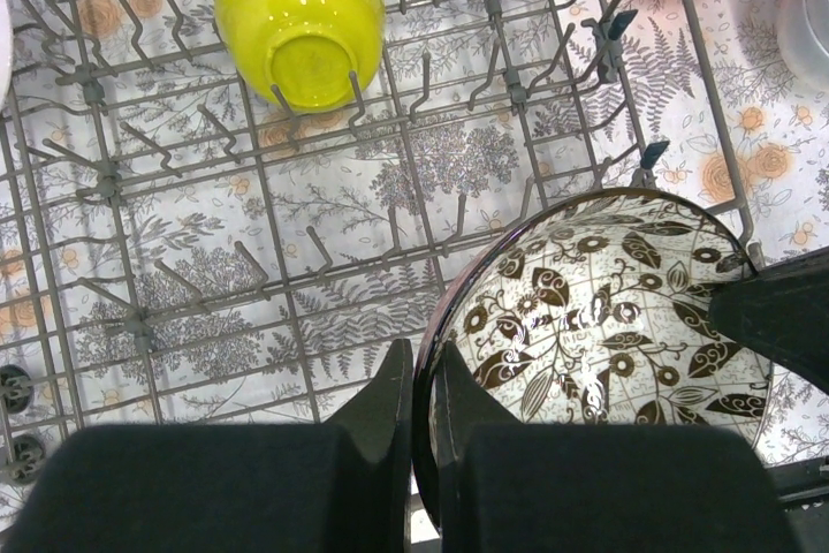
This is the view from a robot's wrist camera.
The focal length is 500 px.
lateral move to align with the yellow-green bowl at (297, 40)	8 cm left.
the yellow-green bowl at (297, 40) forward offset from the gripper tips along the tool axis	22 cm.
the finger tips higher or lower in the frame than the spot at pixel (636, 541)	Higher.
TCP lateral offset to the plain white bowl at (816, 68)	28 cm right.
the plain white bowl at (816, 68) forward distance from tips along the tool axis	27 cm.
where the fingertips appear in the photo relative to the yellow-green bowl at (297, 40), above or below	Below.
